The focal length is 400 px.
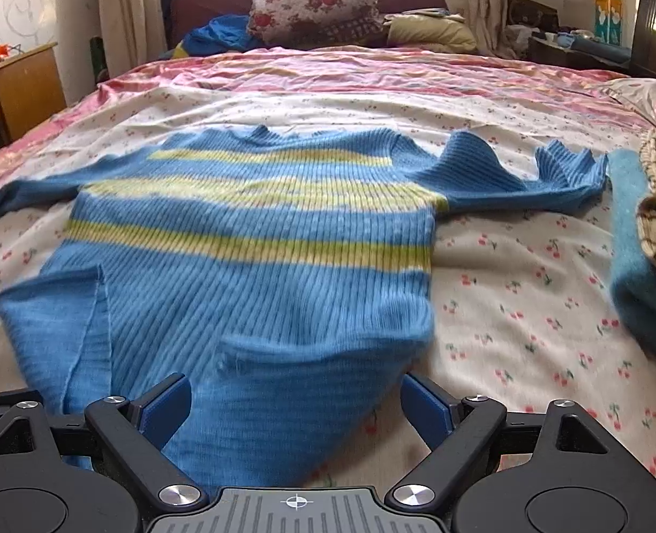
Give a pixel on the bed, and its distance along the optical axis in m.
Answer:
[512, 297], 0.259 m

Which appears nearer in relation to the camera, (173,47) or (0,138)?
(0,138)

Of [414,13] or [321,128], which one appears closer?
[321,128]

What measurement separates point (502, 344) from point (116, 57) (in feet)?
8.242

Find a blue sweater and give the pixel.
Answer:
(244, 276)

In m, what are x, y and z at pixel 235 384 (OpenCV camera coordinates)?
(-0.045, 0.058, 0.187)

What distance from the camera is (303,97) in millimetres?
642

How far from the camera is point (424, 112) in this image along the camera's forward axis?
21.82 inches

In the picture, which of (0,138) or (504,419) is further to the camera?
(0,138)

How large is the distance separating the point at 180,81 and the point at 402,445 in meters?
0.990

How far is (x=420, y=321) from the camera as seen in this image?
8.56 inches

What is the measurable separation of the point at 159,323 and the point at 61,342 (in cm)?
6.6

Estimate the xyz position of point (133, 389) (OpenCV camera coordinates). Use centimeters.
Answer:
(-11.2, 7.1, 20.4)

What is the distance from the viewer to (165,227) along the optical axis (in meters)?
0.308

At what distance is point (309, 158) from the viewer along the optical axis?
41.0 centimetres

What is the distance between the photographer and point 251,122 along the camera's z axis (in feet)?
1.800

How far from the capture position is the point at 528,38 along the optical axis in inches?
62.24

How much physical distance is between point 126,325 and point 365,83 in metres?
0.665

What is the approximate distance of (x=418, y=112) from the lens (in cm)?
55.8
